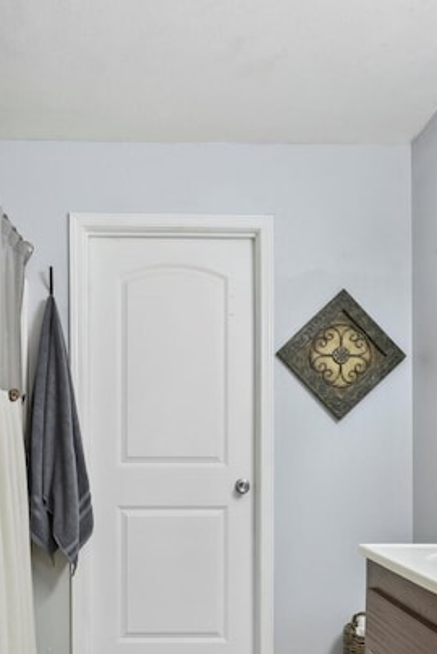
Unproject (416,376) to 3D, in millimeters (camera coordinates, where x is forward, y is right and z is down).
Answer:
(3015, 815, 222)

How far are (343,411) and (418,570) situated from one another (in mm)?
1594

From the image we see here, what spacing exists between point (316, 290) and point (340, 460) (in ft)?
2.36

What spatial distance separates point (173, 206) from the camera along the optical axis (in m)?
3.10

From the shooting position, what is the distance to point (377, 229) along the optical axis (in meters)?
3.17

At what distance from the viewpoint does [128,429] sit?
2.99 meters

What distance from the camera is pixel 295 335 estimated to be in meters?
3.04

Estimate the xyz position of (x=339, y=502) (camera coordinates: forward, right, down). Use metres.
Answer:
(2.94, 0.51, 0.74)

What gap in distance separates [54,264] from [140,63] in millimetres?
852

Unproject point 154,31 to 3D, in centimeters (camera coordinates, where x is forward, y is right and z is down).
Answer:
(239, -20, -87)

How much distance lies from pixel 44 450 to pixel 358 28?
1791 mm

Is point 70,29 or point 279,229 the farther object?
point 279,229

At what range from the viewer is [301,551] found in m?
2.90

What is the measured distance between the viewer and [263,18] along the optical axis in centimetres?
236

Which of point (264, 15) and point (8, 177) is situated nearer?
point (264, 15)

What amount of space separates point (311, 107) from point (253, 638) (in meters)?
2.13

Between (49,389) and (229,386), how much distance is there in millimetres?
756

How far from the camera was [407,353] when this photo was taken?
3065 mm

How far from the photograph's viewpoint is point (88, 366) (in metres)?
2.99

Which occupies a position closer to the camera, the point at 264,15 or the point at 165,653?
the point at 264,15

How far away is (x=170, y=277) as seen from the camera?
10.2ft
